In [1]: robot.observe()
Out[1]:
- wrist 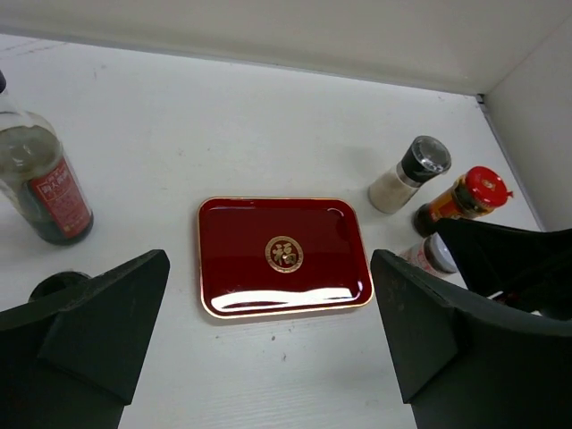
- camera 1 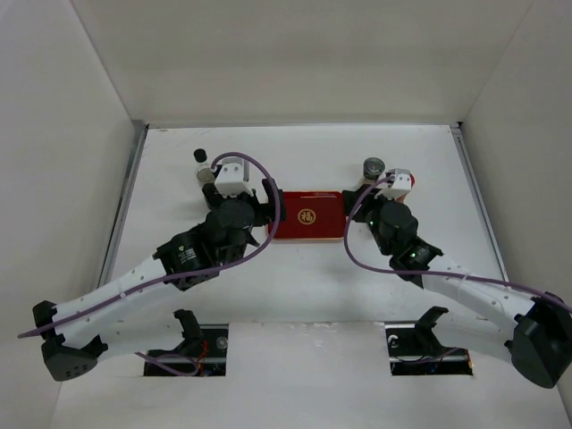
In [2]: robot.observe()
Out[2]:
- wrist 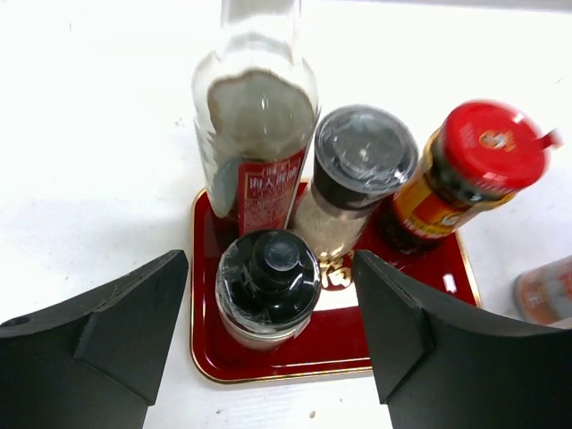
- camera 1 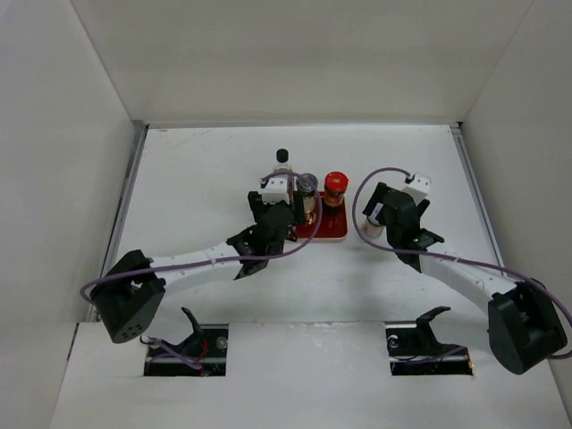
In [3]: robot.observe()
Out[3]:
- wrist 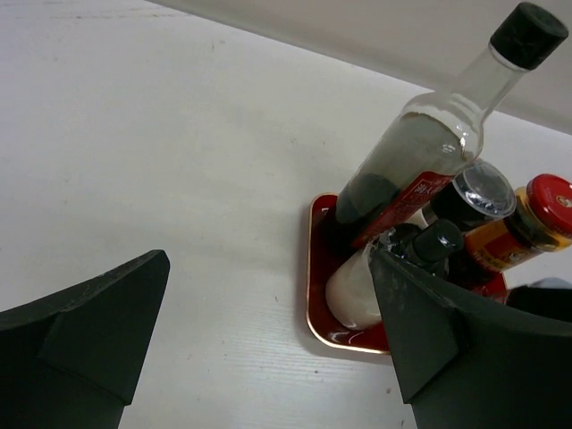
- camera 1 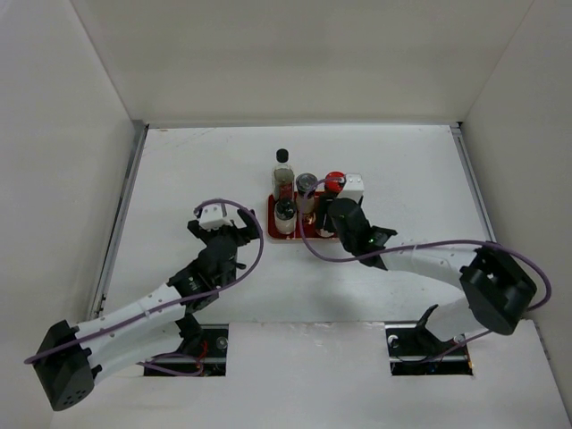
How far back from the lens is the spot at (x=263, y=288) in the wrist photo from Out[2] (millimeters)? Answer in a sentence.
The distance between the lens and the spot at (x=263, y=288) in the wrist photo from Out[2] is 172 mm.
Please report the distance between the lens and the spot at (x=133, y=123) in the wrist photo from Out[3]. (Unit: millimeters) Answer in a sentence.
The spot at (x=133, y=123) in the wrist photo from Out[3] appears at a camera distance of 392 mm.
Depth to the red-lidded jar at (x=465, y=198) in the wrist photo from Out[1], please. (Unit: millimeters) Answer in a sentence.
In camera coordinates, the red-lidded jar at (x=465, y=198) in the wrist photo from Out[1] has a depth of 490 mm.
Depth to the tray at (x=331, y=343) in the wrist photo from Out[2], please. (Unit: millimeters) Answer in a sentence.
The tray at (x=331, y=343) in the wrist photo from Out[2] appears at a camera distance of 283 mm.
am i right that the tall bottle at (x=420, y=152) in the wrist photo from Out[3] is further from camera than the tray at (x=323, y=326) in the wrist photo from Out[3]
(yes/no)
No.
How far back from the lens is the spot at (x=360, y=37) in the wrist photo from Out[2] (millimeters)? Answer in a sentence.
From the lens, the spot at (x=360, y=37) in the wrist photo from Out[2] is about 450 mm away.
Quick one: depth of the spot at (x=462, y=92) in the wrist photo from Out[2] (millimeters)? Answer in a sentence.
From where the picture was taken, the spot at (x=462, y=92) in the wrist photo from Out[2] is about 426 mm away.
